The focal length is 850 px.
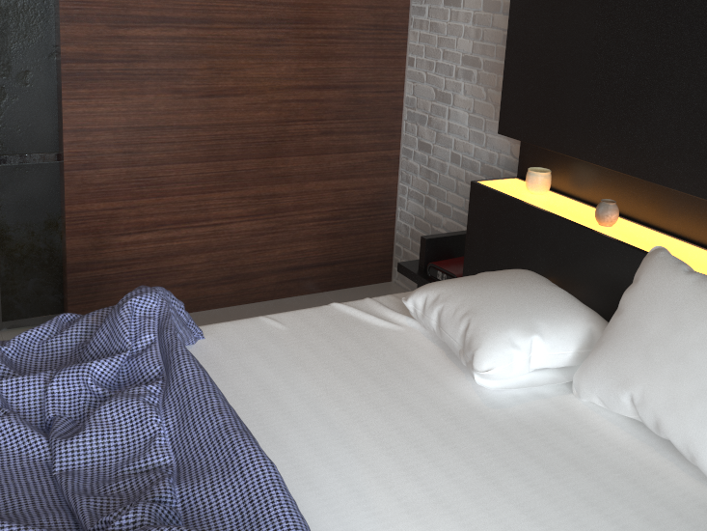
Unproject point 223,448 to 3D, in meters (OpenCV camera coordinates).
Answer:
(-0.25, 0.34, 1.68)

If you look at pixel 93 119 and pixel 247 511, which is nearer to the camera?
pixel 247 511

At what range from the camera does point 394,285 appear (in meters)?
4.17

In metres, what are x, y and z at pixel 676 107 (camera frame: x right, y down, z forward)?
(0.91, -0.44, 2.33)

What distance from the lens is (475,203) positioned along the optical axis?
3037 millimetres

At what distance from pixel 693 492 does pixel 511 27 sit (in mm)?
1673

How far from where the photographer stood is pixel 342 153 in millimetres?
3843

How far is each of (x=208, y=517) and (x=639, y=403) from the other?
40.9 inches

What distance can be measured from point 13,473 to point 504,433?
3.54 feet

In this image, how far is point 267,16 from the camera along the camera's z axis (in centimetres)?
346

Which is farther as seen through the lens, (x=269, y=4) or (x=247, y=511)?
(x=269, y=4)

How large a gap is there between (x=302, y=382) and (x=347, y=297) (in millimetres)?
1726

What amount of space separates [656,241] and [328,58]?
1.76 metres

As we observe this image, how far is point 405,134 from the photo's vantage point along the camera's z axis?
3.93 metres

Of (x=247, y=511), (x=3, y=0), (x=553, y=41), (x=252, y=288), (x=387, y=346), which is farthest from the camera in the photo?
(x=252, y=288)

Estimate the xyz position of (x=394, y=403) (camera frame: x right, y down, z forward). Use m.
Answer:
(0.10, 0.34, 2.19)

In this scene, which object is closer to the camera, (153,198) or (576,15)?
(576,15)

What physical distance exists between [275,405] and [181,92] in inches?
66.7

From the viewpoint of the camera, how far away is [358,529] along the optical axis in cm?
173

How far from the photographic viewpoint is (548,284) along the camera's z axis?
2.50 m

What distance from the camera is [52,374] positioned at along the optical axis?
6.53 feet

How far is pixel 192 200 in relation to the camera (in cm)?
357

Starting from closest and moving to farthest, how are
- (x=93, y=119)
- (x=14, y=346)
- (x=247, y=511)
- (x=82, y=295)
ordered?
(x=247, y=511)
(x=14, y=346)
(x=93, y=119)
(x=82, y=295)
